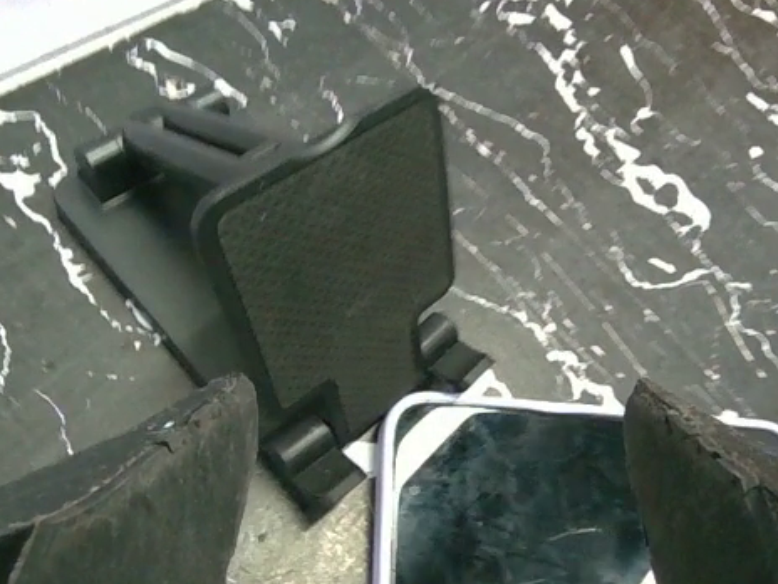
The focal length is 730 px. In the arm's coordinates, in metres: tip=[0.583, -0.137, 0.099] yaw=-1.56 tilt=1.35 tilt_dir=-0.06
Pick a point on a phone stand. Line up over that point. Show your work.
Phone stand: pixel (272, 242)
Spot straight below the gripper: (365, 476)
Gap right in the picture ≈ -0.036 m
Gap up in the picture ≈ 0.029 m
Picture right, in the arm's axes = (cos(yaw), sin(yaw)) = (cos(-1.56), sin(-1.56)) = (0.011, -1.000)
Picture up, in the arm's axes = (-sin(yaw), cos(yaw)) = (1.000, 0.011)
Move = gap right × picture right + gap up × picture up = -0.036 × (0.011, -1.000) + 0.029 × (1.000, 0.011) = (0.029, 0.036) m
Goal = tip + move = (0.583, -0.137) + (0.029, 0.036) = (0.612, -0.101) m
Length of the move = √(0.029² + 0.036²) = 0.046 m
Lined up to begin with (within 0.02 m)? 0.046 ≥ 0.02, so no
